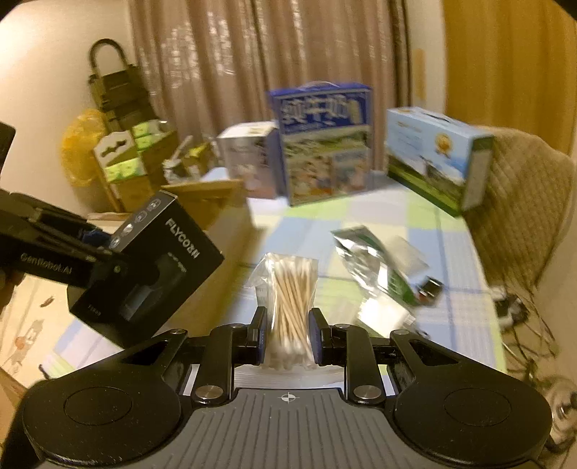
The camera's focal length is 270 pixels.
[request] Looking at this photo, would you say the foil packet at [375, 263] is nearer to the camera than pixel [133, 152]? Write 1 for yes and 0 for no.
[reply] 1
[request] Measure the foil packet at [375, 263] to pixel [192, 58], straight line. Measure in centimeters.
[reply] Best guess: 180.7 centimeters.
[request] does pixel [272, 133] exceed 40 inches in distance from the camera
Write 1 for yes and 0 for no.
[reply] 0
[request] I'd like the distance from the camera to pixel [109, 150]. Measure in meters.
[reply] I'd say 1.315 meters.
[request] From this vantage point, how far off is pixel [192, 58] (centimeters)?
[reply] Somewhere near 140.2 centimeters.
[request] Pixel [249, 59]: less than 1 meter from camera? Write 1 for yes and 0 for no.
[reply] 0
